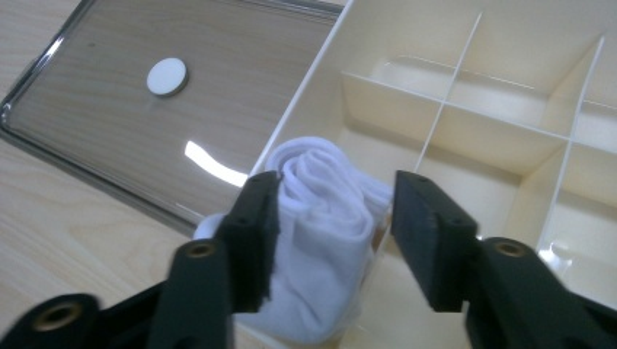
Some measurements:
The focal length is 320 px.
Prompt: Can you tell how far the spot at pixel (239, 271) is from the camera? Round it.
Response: 7 centimeters

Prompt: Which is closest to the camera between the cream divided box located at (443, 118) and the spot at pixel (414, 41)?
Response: the cream divided box located at (443, 118)

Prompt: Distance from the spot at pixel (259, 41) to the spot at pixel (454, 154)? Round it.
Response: 17 centimeters

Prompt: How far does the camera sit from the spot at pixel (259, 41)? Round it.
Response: 26 centimeters

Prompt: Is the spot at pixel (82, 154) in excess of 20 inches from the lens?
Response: no

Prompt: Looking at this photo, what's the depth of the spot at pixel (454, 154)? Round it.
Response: 19 centimeters

